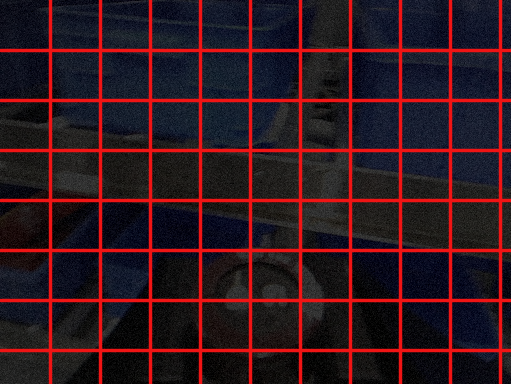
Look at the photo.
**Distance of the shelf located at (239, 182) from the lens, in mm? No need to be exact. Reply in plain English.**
Roughly 538 mm.

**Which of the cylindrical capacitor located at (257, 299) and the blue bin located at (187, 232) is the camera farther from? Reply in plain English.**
The blue bin is the farther one.

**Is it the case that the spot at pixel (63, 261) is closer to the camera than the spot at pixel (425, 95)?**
No.

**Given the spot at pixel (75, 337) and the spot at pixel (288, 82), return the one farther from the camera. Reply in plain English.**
The spot at pixel (75, 337) lies farther out.

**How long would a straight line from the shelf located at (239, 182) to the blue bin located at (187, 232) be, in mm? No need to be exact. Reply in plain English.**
~726 mm

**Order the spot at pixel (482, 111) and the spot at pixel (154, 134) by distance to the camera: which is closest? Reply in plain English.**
It looks like the spot at pixel (482, 111) is nearer.

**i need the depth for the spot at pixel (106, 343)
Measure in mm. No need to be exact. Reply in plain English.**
Depth: 81 mm.

